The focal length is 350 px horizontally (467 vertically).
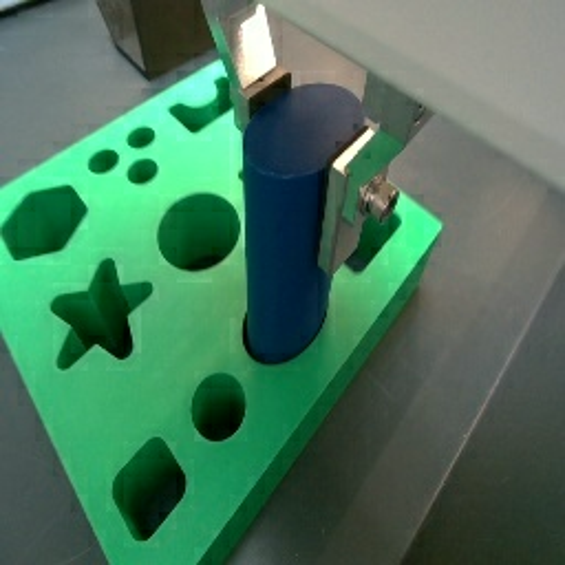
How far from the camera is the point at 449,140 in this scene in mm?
360

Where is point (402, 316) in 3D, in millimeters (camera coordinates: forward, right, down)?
(258, 95, 18)

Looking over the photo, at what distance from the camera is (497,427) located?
0.667 ft

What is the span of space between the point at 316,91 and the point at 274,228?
4.6cm

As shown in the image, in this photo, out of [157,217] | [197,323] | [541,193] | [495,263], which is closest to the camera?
[197,323]

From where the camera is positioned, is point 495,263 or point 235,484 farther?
point 495,263

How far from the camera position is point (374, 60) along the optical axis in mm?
71

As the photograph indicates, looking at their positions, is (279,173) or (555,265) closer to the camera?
(279,173)

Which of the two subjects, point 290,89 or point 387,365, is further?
point 387,365

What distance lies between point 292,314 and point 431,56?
0.340 feet

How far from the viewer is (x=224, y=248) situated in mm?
266

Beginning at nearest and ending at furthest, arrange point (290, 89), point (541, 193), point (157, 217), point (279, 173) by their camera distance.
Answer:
1. point (279, 173)
2. point (290, 89)
3. point (157, 217)
4. point (541, 193)

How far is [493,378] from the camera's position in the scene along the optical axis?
0.775 feet

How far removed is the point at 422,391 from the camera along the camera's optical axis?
9.07 inches

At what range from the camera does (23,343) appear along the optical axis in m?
0.183

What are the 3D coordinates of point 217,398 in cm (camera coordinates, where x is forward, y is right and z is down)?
(18.8, -3.2, 4.6)

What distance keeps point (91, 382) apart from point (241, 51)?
138mm

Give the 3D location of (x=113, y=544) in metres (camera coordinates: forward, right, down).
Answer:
(0.142, -0.067, 0.081)

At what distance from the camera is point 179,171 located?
0.250 metres

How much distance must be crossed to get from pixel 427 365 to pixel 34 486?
0.252 metres

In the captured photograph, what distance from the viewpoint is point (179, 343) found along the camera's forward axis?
0.609 ft

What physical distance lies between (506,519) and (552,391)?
7.0cm

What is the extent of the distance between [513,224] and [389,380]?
17.8 centimetres
